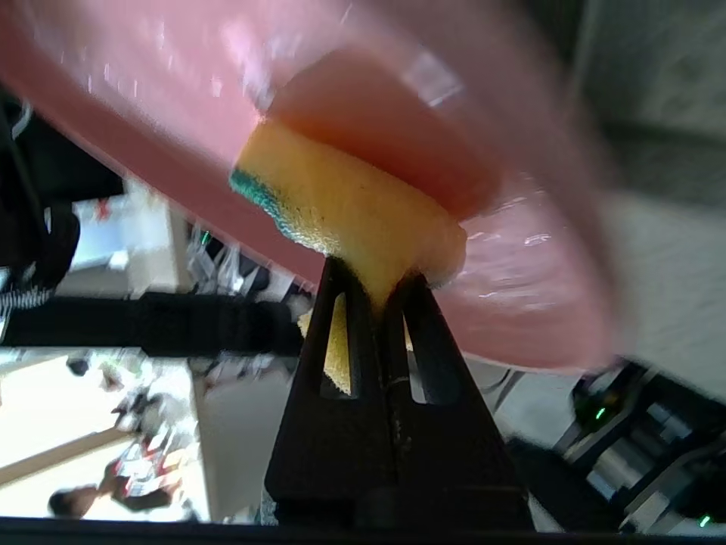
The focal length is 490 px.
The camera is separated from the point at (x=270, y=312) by 595 millimetres.
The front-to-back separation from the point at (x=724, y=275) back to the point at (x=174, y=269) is 914 millimetres.
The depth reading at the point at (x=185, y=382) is 1414 millimetres.
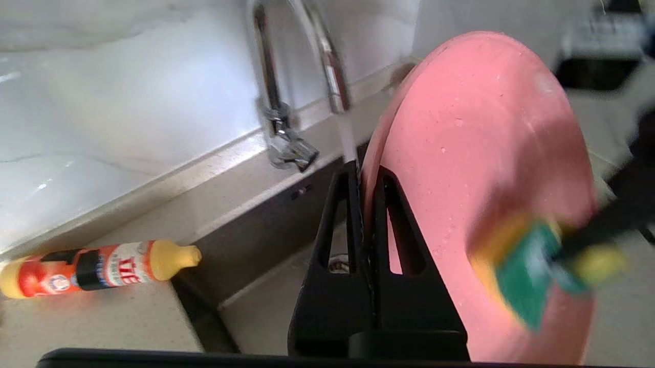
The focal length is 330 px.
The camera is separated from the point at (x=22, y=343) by 391 millimetres.
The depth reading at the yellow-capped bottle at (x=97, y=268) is 393 millimetres.
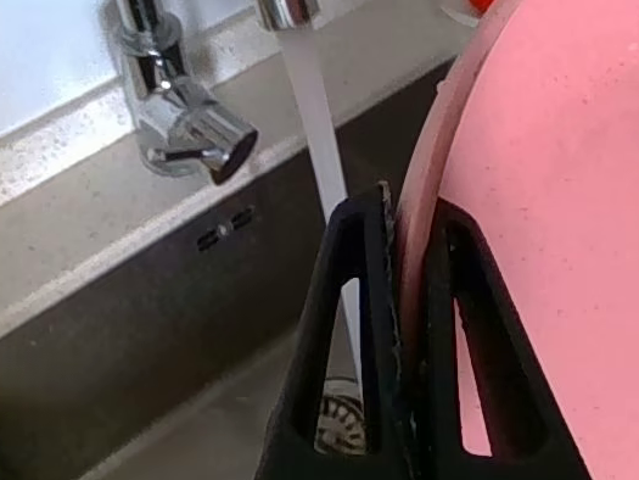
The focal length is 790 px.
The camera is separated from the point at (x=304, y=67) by 302 millimetres.
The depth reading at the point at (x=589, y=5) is 171 millimetres.
